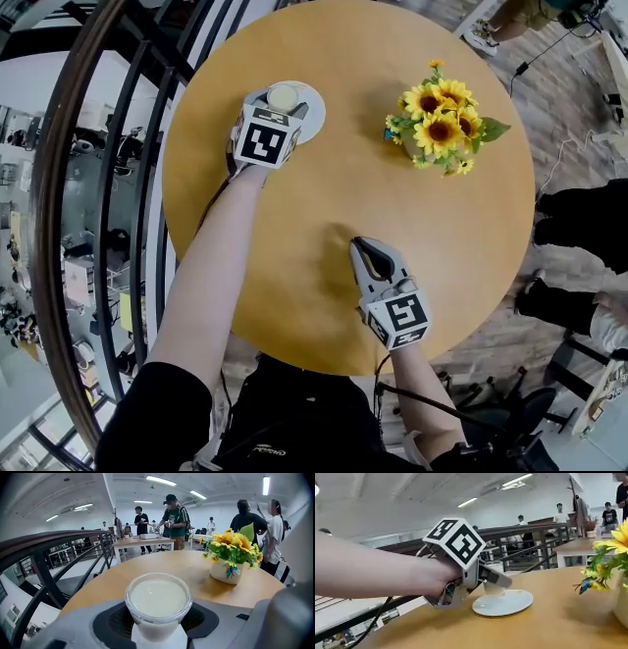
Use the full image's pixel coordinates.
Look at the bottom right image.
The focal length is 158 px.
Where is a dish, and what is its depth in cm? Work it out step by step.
Pixel: (502, 602)
Edge pixels: (471, 606), (533, 599)
Size in pixels = √((533 − 471)² + (606 − 599)²) = 62 px
Real size ≈ 15.3 cm
Distance = focal length × real size ÷ size in pixels = 158 × 15.3 ÷ 62 = 39.0 cm
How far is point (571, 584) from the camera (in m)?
0.43
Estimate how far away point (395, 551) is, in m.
0.59
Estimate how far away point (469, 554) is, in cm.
27.1
